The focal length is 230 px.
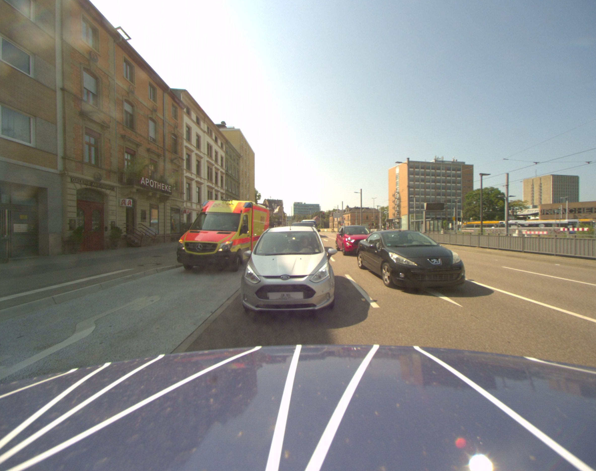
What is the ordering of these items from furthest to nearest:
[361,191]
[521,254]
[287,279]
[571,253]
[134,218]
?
[361,191]
[134,218]
[521,254]
[571,253]
[287,279]

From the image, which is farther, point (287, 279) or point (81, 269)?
point (81, 269)

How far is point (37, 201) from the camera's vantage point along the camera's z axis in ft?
39.3

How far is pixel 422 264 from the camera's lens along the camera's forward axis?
16.9 feet

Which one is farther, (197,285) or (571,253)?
(571,253)

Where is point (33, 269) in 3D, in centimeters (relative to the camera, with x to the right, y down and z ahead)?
(-1011, 128, 882)

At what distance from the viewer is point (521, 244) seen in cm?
1145

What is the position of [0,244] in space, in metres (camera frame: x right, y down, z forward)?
(-11.71, 0.33, 9.07)

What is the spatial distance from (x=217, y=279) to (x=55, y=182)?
12346 millimetres

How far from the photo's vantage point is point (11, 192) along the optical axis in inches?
433

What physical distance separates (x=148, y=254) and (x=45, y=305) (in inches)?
414

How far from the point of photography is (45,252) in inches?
476

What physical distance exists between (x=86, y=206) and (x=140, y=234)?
352cm

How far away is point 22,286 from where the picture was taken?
6.15 metres

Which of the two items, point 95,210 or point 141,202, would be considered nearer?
point 95,210

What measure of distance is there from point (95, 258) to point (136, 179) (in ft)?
23.7

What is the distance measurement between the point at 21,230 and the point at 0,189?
2044 millimetres

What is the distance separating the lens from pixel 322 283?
155 inches

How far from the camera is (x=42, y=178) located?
1180 centimetres

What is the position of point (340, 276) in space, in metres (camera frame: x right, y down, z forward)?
(1.43, 1.37, 7.66)

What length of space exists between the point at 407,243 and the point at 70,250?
1733 cm

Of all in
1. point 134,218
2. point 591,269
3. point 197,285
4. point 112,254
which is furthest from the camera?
point 134,218

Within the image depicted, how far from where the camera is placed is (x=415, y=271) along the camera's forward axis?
5.11 meters
